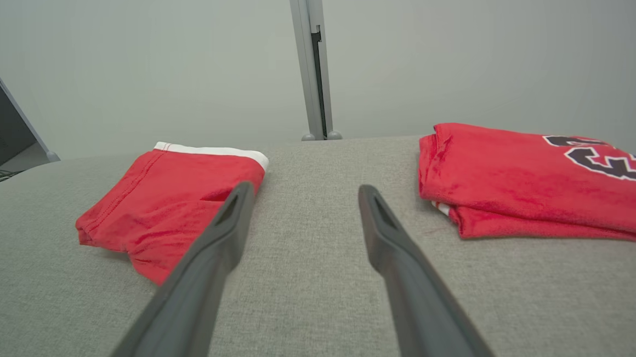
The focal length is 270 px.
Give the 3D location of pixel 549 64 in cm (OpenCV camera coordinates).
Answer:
(49.6, -24.5, 57.1)

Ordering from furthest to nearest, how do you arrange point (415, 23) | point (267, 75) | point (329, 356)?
point (267, 75)
point (415, 23)
point (329, 356)

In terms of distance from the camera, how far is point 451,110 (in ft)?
2.151

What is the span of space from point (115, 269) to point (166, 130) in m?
0.654

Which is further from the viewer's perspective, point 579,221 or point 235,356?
point 579,221

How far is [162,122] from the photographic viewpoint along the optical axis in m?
0.775

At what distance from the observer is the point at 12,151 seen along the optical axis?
5.306 feet

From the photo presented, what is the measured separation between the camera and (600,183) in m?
0.230

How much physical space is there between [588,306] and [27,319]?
1.384ft

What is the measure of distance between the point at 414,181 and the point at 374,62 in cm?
41.9

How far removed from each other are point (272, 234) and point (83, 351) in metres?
0.162

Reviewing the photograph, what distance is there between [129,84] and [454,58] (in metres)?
0.839

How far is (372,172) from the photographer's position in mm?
326

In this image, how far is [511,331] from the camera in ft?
0.545

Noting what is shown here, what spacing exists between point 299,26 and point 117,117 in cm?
62.3

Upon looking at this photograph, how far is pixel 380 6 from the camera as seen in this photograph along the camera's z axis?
1.821ft

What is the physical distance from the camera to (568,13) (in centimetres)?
51.7

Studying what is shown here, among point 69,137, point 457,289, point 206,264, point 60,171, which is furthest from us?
point 69,137

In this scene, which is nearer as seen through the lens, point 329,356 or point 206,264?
point 206,264

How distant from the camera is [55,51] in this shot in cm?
69.7

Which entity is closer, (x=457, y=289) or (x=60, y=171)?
(x=457, y=289)

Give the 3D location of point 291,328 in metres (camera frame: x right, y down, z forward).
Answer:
(-0.018, 0.101, 0.180)

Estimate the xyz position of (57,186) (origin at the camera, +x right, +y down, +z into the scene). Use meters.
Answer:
(-0.413, 0.014, 0.400)
